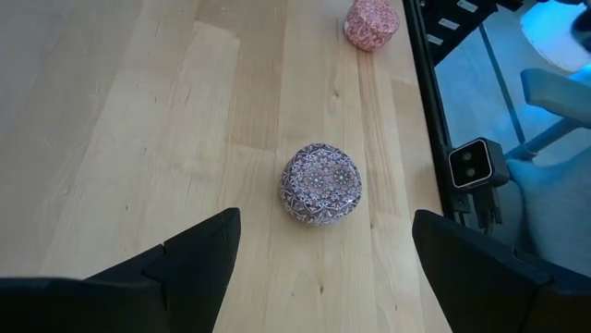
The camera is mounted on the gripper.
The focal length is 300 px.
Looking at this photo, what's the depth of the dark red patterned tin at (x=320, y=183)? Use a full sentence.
Measured from the camera, the dark red patterned tin at (x=320, y=183) is 0.231 meters away.
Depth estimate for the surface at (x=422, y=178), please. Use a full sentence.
The camera sees the surface at (x=422, y=178) at a depth of 0.331 meters.
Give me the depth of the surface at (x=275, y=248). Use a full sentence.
Relative to the camera, the surface at (x=275, y=248) sits at a depth of 0.238 meters.
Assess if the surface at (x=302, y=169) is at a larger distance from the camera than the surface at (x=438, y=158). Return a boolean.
false
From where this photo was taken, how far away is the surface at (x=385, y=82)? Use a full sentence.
The distance from the camera to the surface at (x=385, y=82) comes out to 0.374 meters.
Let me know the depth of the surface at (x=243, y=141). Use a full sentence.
The distance from the camera to the surface at (x=243, y=141) is 0.267 meters.
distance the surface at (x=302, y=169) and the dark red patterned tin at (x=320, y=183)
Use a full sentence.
The 3D distance between the surface at (x=302, y=169) and the dark red patterned tin at (x=320, y=183) comes to 0.018 meters.
